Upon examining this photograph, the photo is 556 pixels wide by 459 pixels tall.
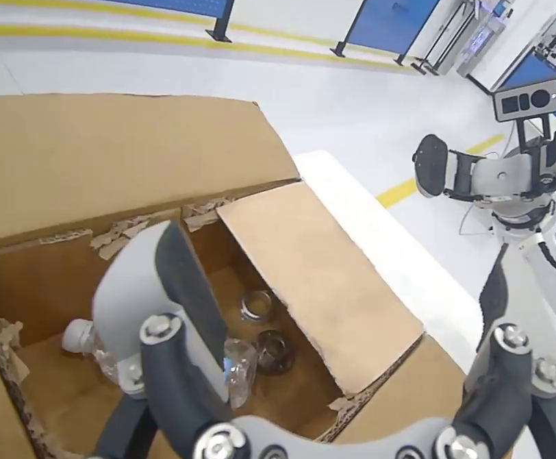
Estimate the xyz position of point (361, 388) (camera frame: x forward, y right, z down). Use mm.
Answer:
(268, 70, 136)

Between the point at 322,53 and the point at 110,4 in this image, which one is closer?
the point at 110,4

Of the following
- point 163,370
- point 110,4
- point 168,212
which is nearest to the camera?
point 163,370

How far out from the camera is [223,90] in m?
2.024

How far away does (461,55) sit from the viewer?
498.6 centimetres

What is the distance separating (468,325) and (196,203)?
570 millimetres

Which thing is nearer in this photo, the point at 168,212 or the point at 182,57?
the point at 168,212

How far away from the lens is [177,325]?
8.8 centimetres

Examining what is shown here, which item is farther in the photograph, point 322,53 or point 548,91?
point 322,53

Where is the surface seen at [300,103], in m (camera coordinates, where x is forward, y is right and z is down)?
(2.328, 0.161, -0.899)

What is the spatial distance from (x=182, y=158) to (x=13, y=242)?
0.148 metres

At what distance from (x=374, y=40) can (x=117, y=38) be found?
2.660 m

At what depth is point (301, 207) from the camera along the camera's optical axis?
383 mm

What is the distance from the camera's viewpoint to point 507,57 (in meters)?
5.034

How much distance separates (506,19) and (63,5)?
6.302m

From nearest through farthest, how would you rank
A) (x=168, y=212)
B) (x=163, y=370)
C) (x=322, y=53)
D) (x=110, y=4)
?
(x=163, y=370), (x=168, y=212), (x=110, y=4), (x=322, y=53)

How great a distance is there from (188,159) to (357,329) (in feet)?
0.772

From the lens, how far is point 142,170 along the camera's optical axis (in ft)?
1.036

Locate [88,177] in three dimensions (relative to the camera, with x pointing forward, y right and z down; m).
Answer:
(0.293, -0.153, -0.043)

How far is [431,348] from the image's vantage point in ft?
0.999

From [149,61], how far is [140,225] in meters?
1.915

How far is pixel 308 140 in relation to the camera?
2051mm

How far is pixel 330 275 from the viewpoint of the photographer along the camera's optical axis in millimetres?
334
